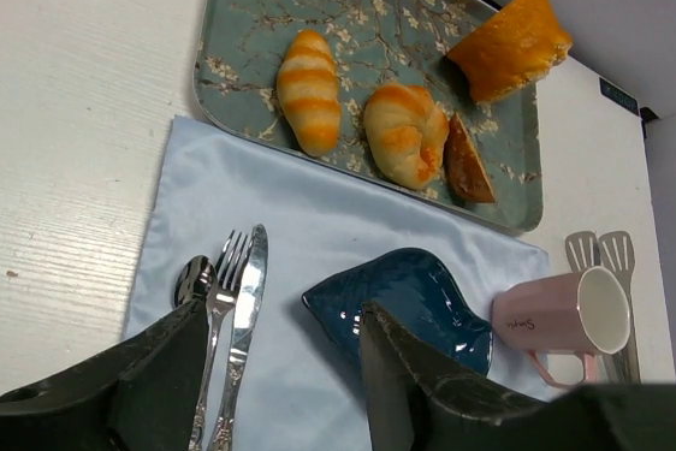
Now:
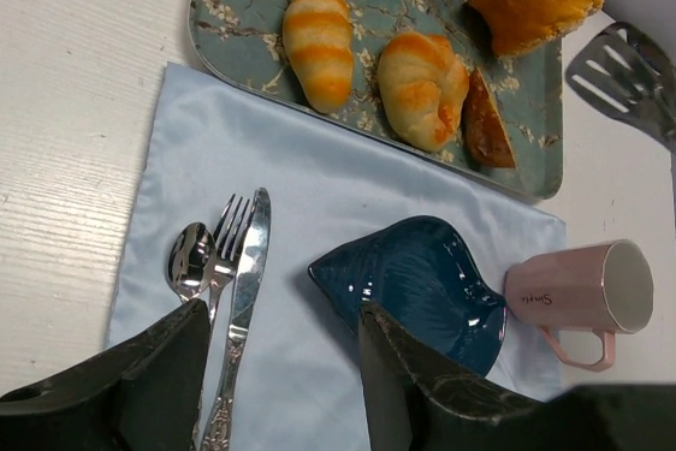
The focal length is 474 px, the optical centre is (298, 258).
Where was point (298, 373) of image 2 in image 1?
[295, 395]
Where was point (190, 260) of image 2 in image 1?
[194, 289]
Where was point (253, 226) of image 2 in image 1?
[251, 259]
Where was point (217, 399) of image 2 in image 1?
[218, 419]
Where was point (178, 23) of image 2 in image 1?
[184, 81]
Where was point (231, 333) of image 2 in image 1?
[232, 358]
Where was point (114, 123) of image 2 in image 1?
[127, 169]
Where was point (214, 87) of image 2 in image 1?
[216, 136]
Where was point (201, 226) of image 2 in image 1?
[204, 259]
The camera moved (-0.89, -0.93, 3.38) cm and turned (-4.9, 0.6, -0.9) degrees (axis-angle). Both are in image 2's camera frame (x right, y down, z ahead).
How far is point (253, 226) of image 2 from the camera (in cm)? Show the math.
Match in image 1: (251, 259)
Lens distortion: small
Corrected for the turn = (251, 259) rotated by (4.9, -0.6, 0.9) degrees = (246, 218)
Parallax in y = 218 - 226 = -8 px, too small to triangulate
Depth by eye: about 36.4 cm
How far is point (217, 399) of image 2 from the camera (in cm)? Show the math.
Match in image 1: (218, 419)
Lens distortion: small
Corrected for the turn = (218, 419) rotated by (4.9, -0.6, 0.9) degrees = (213, 374)
Parallax in y = 374 - 399 = -25 px
Pixels from centre = 374 - 258 = 116 px
Depth = (focal length * move down - pixels from centre * move ahead) / parallax = (474 * (-0.93) - 116 * 3.38) / (-25) = (-440.82 - 392.08) / (-25) = -832.9 / (-25) = 33.3 cm
